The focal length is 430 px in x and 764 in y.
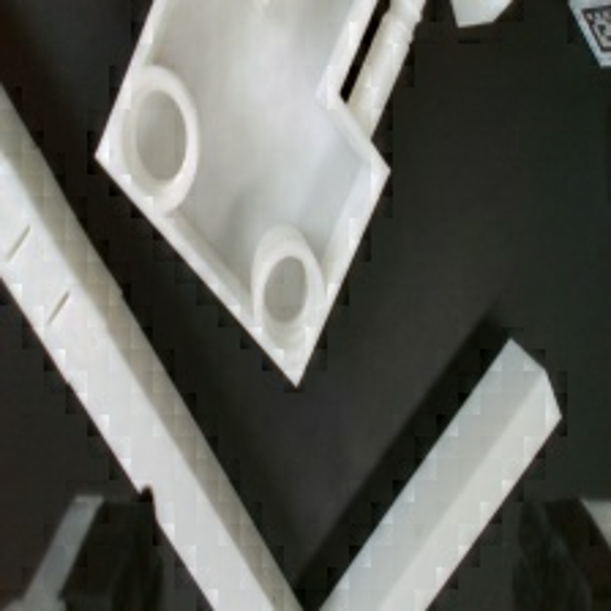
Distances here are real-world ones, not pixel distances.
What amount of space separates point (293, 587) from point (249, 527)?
0.131ft

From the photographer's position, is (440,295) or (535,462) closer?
(440,295)

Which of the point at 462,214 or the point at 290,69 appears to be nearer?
the point at 290,69

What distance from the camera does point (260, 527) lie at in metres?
0.243

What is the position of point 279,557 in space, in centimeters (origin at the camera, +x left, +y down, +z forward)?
(1.7, 8.3, 24.8)

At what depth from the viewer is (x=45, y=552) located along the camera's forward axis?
0.725ft

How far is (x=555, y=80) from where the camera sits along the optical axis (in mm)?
234

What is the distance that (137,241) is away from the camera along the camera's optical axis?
0.675 ft

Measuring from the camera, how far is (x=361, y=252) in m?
0.228

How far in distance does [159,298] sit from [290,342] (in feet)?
0.217

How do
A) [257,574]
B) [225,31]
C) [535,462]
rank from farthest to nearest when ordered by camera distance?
[535,462]
[257,574]
[225,31]

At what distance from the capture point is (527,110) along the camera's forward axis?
23.4 cm

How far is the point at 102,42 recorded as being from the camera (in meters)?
0.190

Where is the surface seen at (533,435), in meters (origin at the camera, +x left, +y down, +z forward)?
(-0.119, 0.040, 0.231)

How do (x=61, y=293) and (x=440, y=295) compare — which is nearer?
(x=61, y=293)

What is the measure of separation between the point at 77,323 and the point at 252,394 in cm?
8.6

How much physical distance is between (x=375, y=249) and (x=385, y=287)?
1.4 centimetres

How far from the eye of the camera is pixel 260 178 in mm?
210

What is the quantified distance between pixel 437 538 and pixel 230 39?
0.177 meters

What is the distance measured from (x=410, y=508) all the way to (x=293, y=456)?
70mm

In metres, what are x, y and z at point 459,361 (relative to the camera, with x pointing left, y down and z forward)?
(-0.087, 0.020, 0.251)

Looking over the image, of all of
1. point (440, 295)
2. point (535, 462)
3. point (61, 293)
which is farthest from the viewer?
point (535, 462)

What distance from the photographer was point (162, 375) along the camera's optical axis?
0.699 ft
